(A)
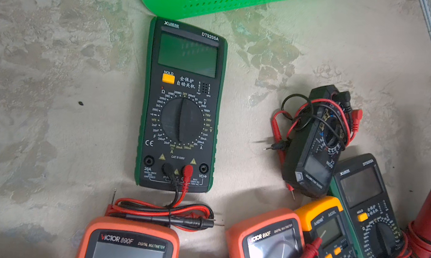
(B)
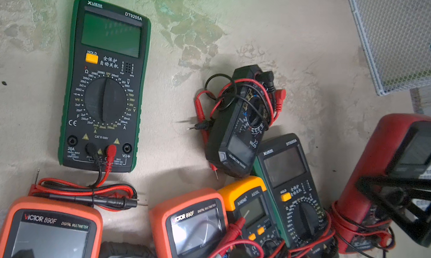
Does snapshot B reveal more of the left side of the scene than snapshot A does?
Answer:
No
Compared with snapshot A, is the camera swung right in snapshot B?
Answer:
Yes
